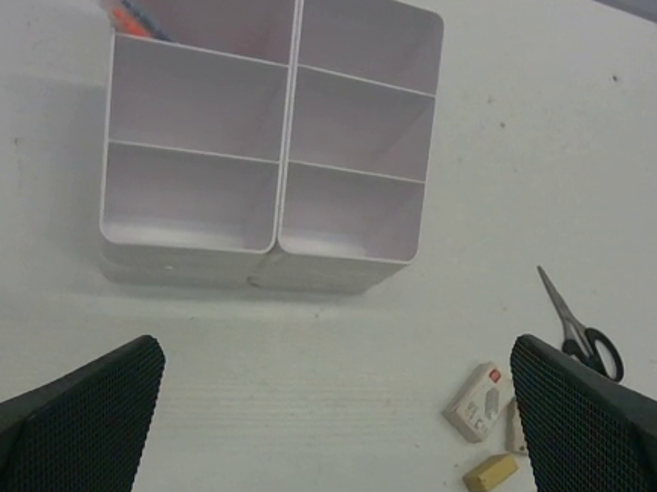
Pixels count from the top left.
In camera coordinates, the point at x=552, y=394 has a depth of 114mm.
In camera coordinates, the point at x=381, y=68 has a depth of 393mm.
In camera coordinates, the point at x=237, y=486 has a depth of 354mm.
In camera coordinates, the point at x=216, y=210 has a depth of 391mm.
In camera coordinates, the point at x=597, y=156 has a depth of 579mm.
